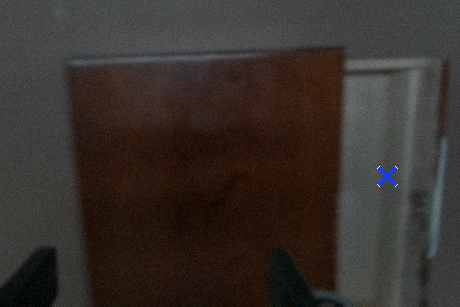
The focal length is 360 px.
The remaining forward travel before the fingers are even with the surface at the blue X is 27.8 cm.
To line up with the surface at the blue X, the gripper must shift right.
